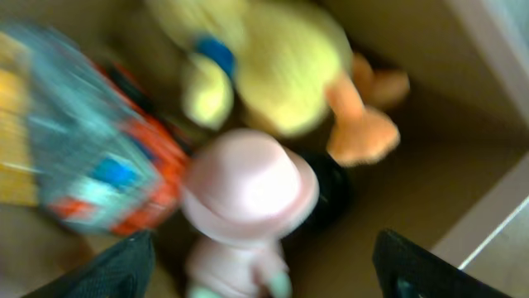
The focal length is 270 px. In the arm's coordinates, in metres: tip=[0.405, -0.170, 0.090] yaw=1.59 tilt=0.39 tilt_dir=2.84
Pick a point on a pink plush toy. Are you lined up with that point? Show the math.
Pink plush toy: at (250, 186)
Where the gripper would land: (255, 215)
Offset right in the picture ≈ -0.002 m
Offset up in the picture ≈ 0.015 m
Picture right, in the arm's axes = (cos(yaw), sin(yaw)) = (cos(1.59), sin(1.59)) = (-0.019, 1.000)
Picture up, in the arm's axes = (-sin(yaw), cos(yaw)) = (-1.000, -0.019)
Move = offset right × picture right + offset up × picture up = -0.002 × (-0.019, 1.000) + 0.015 × (-1.000, -0.019) = (-0.015, -0.002) m
Goal = tip + move = (0.405, -0.170) + (-0.015, -0.002) = (0.390, -0.172) m
Length of the move = √((-0.015)² + (-0.002)²) = 0.015 m
Lined up (within 0.02 m)? 0.015 < 0.02, so yes
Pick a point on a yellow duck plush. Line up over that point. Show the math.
Yellow duck plush: at (283, 38)
Where the gripper would land: (255, 215)
Offset right in the picture ≈ 0.015 m
Offset up in the picture ≈ 0.085 m
Picture right, in the arm's axes = (cos(yaw), sin(yaw)) = (cos(1.59), sin(1.59)) = (-0.019, 1.000)
Picture up, in the arm's axes = (-sin(yaw), cos(yaw)) = (-1.000, -0.019)
Move = offset right × picture right + offset up × picture up = 0.015 × (-0.019, 1.000) + 0.085 × (-1.000, -0.019) = (-0.085, 0.013) m
Goal = tip + move = (0.405, -0.170) + (-0.085, 0.013) = (0.320, -0.157) m
Length of the move = √((-0.085)² + 0.013²) = 0.086 m
Lined up before moving (within 0.02 m)? 0.086 ≥ 0.02, so no
